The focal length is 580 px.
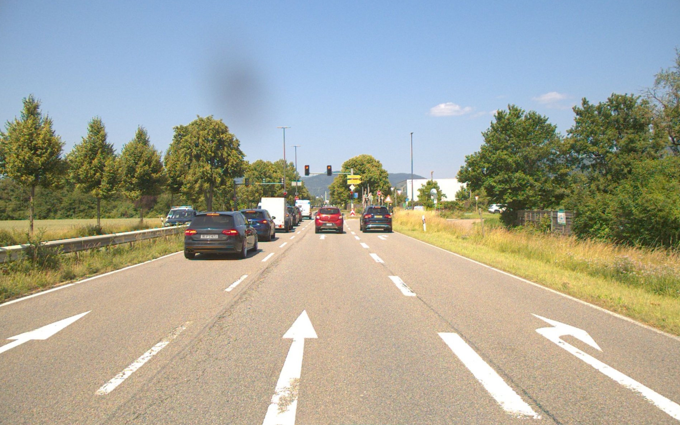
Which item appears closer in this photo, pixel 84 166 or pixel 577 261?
pixel 577 261

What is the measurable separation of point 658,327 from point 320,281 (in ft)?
21.4

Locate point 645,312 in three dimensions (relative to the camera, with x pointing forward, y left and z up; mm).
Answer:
(8385, -4424, -1384)

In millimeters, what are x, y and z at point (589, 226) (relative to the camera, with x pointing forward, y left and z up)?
(30757, -13240, -706)

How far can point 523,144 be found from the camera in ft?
140

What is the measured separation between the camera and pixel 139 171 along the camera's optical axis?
210ft

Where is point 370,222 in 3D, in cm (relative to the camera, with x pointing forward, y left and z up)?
(3547, -184, -58)

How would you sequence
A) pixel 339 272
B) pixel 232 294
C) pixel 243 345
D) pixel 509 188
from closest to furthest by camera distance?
1. pixel 243 345
2. pixel 232 294
3. pixel 339 272
4. pixel 509 188

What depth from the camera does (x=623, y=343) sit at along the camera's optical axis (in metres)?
6.69

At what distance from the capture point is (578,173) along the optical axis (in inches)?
1724

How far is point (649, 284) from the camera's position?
11638mm

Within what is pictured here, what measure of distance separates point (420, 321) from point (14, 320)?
5.61 metres

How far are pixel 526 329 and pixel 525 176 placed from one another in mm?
37431

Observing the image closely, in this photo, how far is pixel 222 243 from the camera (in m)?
16.8

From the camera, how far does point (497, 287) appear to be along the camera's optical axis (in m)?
11.4

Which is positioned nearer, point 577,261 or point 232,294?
point 232,294

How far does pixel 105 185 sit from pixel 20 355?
49.2 metres

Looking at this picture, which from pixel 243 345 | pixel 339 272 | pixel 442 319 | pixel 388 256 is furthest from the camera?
pixel 388 256

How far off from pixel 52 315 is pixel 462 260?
11654mm

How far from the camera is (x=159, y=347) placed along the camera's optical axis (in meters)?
6.48

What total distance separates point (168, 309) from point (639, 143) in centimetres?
4254

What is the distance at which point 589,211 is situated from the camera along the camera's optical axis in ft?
99.4
